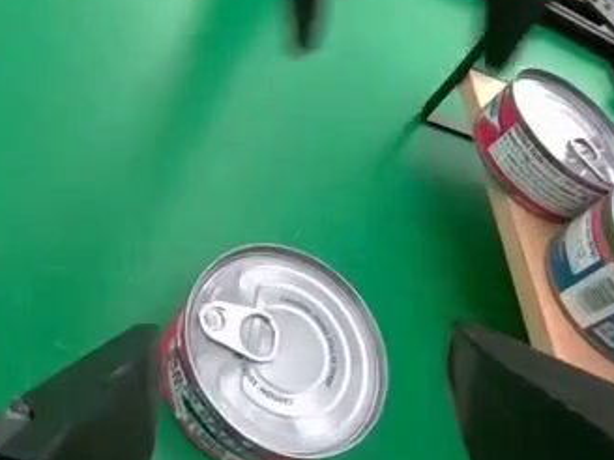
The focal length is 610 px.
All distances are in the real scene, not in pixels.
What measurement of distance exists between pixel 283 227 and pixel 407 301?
7.6 centimetres

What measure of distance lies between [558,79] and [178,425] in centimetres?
29.4

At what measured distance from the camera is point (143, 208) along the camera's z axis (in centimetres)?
27.2

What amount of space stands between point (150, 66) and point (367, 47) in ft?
0.593

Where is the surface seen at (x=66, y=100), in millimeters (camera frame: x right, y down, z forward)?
(-116, -63, 284)

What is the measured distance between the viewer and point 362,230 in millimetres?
335

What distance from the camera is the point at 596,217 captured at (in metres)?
0.297

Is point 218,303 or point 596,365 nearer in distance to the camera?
point 218,303

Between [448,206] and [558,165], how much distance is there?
7.7 centimetres

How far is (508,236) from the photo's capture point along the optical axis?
0.330 m

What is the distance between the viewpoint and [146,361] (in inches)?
3.56

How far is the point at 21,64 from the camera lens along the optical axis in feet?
0.929

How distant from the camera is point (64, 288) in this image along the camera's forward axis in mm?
231

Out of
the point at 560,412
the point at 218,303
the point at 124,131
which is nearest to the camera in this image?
the point at 560,412

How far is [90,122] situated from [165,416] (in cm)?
14.5

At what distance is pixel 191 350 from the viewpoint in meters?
0.208

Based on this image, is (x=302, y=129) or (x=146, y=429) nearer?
(x=146, y=429)

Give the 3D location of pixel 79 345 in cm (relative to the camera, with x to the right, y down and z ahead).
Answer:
(-8.6, 4.4, 22.2)

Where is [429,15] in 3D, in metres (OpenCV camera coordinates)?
(0.100, -0.178, 0.523)

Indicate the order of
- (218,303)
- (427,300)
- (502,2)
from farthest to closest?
(427,300)
(218,303)
(502,2)

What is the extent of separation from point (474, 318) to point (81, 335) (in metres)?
0.211

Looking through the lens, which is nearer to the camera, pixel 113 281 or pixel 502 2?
pixel 502 2

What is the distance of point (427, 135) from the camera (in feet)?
1.371
